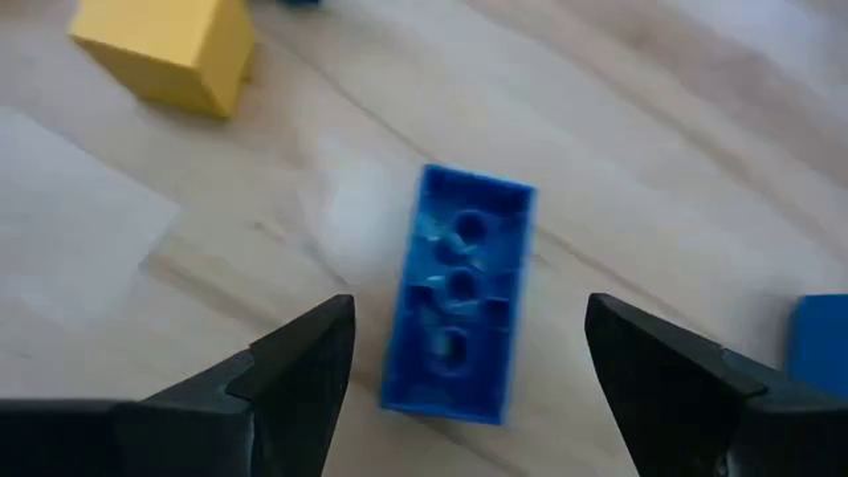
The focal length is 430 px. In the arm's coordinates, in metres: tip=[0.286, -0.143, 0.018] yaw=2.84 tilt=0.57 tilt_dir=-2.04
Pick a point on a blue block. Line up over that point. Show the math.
Blue block: pixel (445, 375)
Where the gripper would land: (465, 315)
Error right in the image ≈ -0.004 m
Error up in the image ≈ -0.016 m
Image right, in the arm's axes = (cos(yaw), sin(yaw)) = (cos(2.84), sin(2.84)) = (-0.955, 0.297)
Image up, in the arm's axes = (-sin(yaw), cos(yaw)) = (-0.297, -0.955)
Move = error right × image right + error up × image up = -0.004 × (-0.955, 0.297) + (-0.016) × (-0.297, -0.955) = (0.009, 0.014) m
New position = tip + move = (0.286, -0.143) + (0.009, 0.014) = (0.295, -0.129) m
Length of the move = √(0.009² + 0.014²) = 0.017 m
Lined up already (within 0.02 m)? 0.017 < 0.02, so yes
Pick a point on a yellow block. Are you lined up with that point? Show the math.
Yellow block: pixel (172, 45)
Where the gripper would land: (465, 315)
Error right in the image ≈ -0.074 m
Error up in the image ≈ 0.064 m
Image right, in the arm's axes = (cos(yaw), sin(yaw)) = (cos(2.84), sin(2.84)) = (-0.955, 0.297)
Image up, in the arm's axes = (-sin(yaw), cos(yaw)) = (-0.297, -0.955)
Move = error right × image right + error up × image up = -0.074 × (-0.955, 0.297) + 0.064 × (-0.297, -0.955) = (0.052, -0.083) m
New position = tip + move = (0.286, -0.143) + (0.052, -0.083) = (0.338, -0.226) m
Length of the move = √(0.052² + (-0.083)²) = 0.098 m
Lined up (within 0.02 m)? 0.098 ≥ 0.02, so no
